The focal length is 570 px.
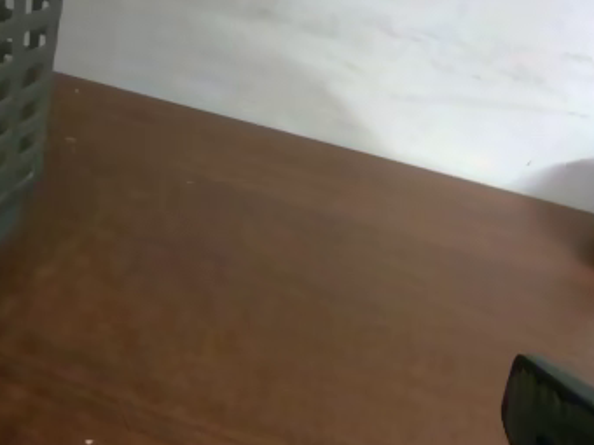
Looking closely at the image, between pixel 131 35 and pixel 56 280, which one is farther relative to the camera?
pixel 131 35

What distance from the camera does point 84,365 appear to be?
0.996ft

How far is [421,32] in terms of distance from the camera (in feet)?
1.860

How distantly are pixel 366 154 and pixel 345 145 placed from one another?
2.8cm

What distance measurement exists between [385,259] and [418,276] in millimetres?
28

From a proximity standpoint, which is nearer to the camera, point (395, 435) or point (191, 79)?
point (395, 435)

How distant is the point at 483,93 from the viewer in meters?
0.586

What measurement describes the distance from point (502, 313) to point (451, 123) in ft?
0.800

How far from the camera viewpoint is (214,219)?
0.452 metres

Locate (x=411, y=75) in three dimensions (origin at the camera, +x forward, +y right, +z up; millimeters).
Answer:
(589, 116, 151)

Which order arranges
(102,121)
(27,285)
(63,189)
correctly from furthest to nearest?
(102,121) → (63,189) → (27,285)

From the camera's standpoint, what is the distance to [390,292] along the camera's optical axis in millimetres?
422

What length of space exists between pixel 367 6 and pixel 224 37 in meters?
0.154

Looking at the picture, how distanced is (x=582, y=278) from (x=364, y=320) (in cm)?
21.9

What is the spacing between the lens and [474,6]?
0.548 m

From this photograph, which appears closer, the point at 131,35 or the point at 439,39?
the point at 439,39

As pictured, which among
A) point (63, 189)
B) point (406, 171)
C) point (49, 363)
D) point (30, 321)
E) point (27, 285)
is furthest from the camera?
point (406, 171)

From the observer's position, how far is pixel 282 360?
1.120ft

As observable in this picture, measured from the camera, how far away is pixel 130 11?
60.6 cm

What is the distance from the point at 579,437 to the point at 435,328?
0.325 metres

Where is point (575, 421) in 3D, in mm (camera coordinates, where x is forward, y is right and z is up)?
(83, 38, -27)

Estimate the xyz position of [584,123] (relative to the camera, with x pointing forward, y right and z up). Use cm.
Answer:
(58.3, 27.9, 9.8)

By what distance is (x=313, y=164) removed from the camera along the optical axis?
22.66 inches
